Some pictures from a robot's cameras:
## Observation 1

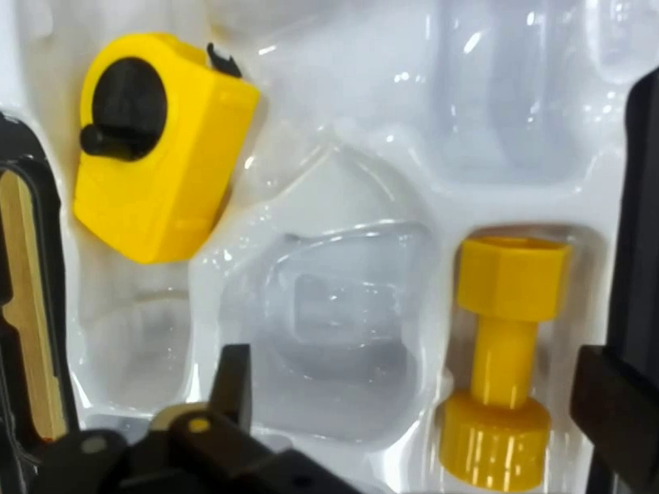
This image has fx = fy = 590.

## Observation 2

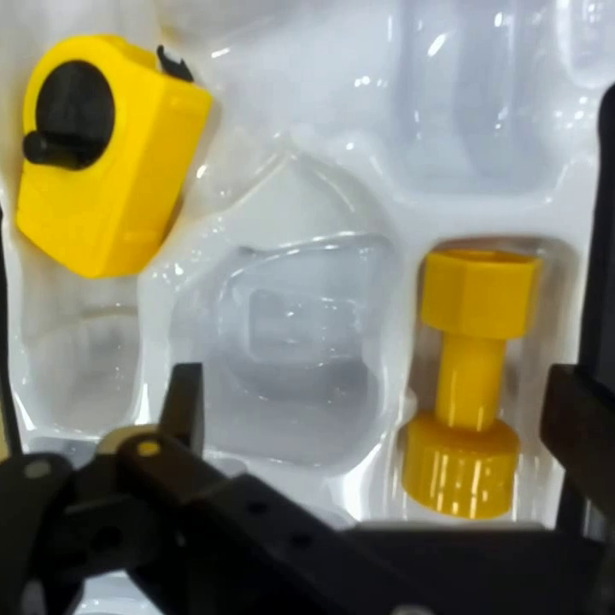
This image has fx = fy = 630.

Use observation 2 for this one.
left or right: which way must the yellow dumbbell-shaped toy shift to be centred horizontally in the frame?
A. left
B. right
A
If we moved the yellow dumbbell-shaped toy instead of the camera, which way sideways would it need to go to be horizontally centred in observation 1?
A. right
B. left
B
